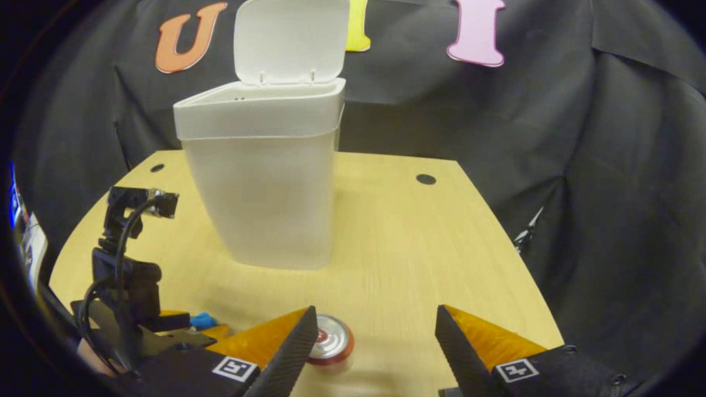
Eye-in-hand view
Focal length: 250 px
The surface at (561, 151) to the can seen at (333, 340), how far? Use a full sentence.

The 3D distance between the surface at (561, 151) and the can seen at (333, 340) comes to 84.7 cm.

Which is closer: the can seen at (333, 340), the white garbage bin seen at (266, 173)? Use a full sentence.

The can seen at (333, 340) and the white garbage bin seen at (266, 173) differ in depth, and the closer of them is the can.

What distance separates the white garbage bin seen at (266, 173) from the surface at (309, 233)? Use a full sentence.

The white garbage bin seen at (266, 173) and the surface at (309, 233) are 11.3 cm apart.

